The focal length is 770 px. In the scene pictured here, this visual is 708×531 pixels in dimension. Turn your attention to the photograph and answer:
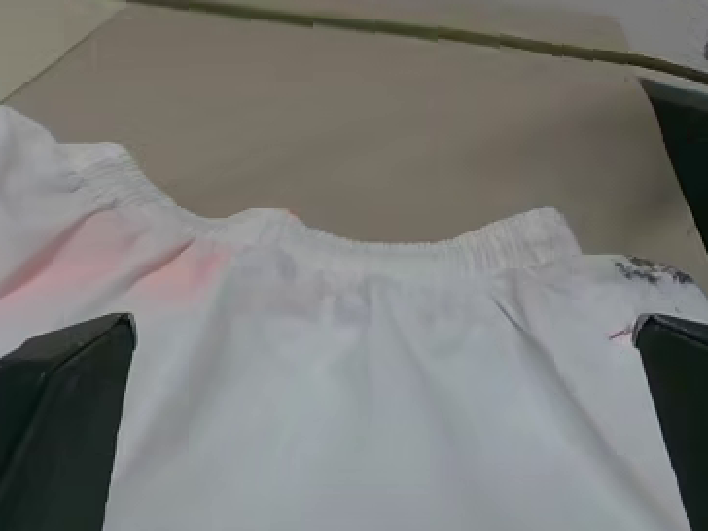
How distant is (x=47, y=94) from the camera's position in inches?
17.81

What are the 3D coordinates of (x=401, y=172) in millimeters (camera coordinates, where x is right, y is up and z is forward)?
(26, 51, 422)

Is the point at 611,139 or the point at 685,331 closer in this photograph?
the point at 685,331

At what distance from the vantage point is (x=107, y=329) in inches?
3.65

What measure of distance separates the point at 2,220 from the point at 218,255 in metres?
0.09

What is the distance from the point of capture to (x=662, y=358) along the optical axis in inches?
3.94

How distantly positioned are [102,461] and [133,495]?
0.15 metres

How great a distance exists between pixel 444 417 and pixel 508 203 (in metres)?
0.17

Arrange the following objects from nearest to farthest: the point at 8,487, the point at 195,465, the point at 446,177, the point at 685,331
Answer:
the point at 8,487 → the point at 685,331 → the point at 195,465 → the point at 446,177

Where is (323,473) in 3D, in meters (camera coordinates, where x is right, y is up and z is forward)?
(-0.010, -0.067, 0.242)

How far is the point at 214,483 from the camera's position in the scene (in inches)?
9.17

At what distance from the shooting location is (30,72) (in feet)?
1.56

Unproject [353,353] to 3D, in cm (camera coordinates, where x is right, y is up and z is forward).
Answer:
(-0.1, -3.3, 28.8)

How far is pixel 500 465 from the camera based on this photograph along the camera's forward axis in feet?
0.84

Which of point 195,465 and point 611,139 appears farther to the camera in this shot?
point 611,139

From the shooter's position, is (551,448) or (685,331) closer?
(685,331)

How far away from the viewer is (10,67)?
0.48 m

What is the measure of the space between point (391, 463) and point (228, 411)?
5.8cm

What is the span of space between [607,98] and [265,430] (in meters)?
0.40

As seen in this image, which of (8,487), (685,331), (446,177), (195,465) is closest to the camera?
(8,487)

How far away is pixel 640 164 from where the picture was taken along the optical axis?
0.46 m

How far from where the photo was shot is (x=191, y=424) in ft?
0.82

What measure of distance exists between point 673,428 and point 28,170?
302 millimetres
